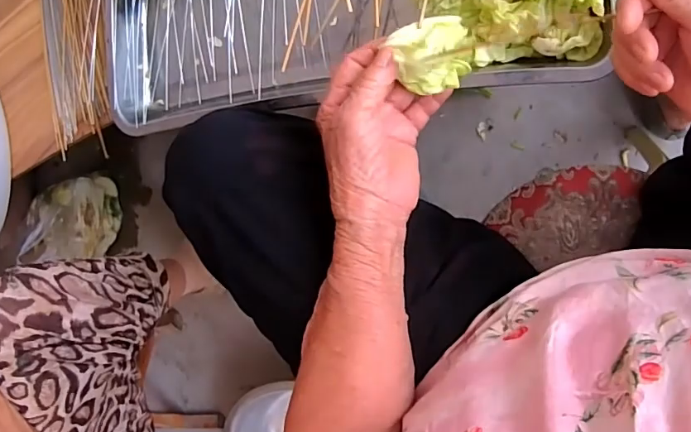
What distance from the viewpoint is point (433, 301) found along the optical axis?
0.37 meters

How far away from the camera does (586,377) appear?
0.24m

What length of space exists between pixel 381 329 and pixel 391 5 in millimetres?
291

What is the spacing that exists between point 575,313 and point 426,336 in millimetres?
119

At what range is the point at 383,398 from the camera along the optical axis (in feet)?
1.05

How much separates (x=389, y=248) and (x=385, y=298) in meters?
0.03

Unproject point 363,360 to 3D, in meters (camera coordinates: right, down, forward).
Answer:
(0.010, 0.093, 0.320)

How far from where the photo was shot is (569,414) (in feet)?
0.72

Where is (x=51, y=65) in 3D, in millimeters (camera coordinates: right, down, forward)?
(-388, -191, 559)

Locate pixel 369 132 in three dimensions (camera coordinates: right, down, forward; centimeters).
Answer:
(1.5, -5.3, 32.1)

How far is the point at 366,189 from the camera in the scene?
324 mm

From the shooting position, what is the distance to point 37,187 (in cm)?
98.0

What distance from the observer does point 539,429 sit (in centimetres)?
21.8

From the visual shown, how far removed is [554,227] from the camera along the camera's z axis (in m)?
0.42

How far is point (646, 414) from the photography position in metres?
0.19

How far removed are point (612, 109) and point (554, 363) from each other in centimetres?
52.9
